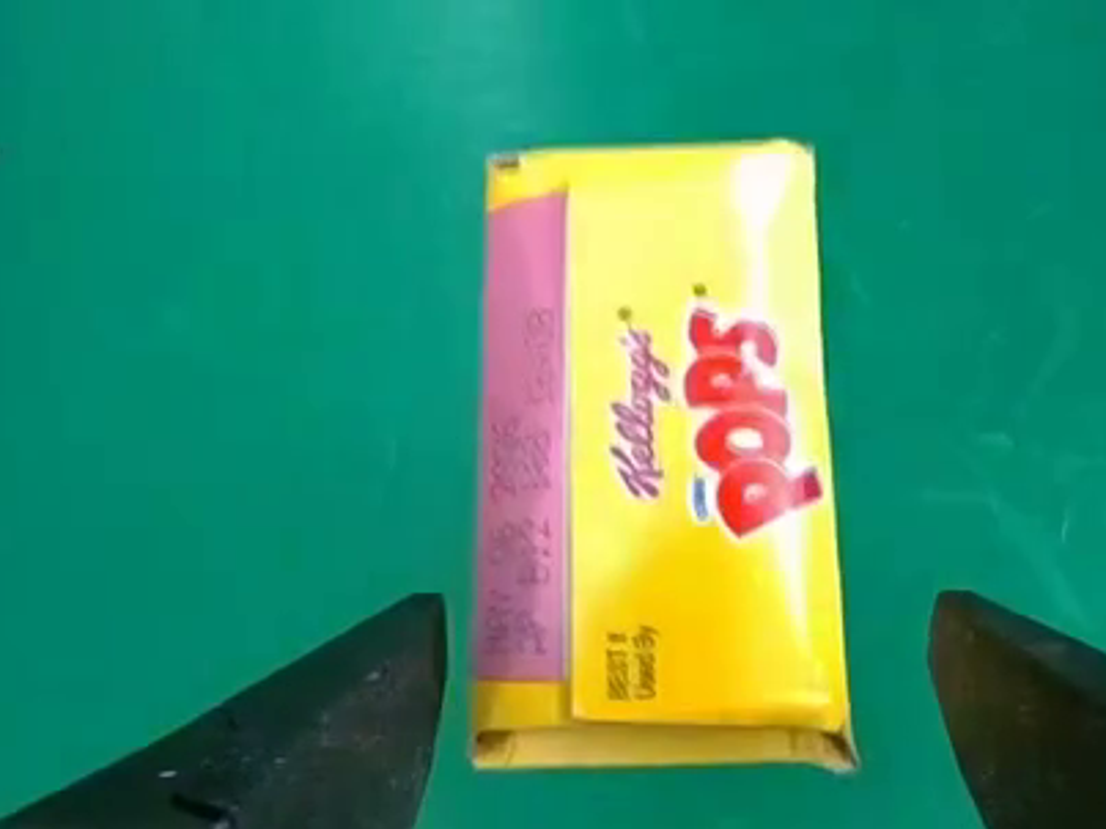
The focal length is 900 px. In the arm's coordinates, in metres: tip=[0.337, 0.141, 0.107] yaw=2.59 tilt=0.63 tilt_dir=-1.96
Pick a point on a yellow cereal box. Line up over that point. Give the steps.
Yellow cereal box: pixel (660, 619)
Going straight down, the gripper lands at: (709, 640)
Error right in the picture ~ -0.005 m
Error up in the picture ~ 0.000 m
Picture right, in the arm's axes = (cos(yaw), sin(yaw)) = (cos(2.59), sin(2.59)) = (-0.852, 0.524)
Picture up, in the arm's axes = (-sin(yaw), cos(yaw)) = (-0.524, -0.852)
Move = error right * picture right + error up * picture up = -0.005 * (-0.852, 0.524) + 0.000 * (-0.524, -0.852) = (0.004, -0.003) m
Target = tip + move = (0.337, 0.141) + (0.004, -0.003) = (0.341, 0.138) m
Distance to move = sqrt(0.004**2 + (-0.003)**2) = 0.005 m
Lined up before the move (within 0.02 m)? 0.005 < 0.02, so yes
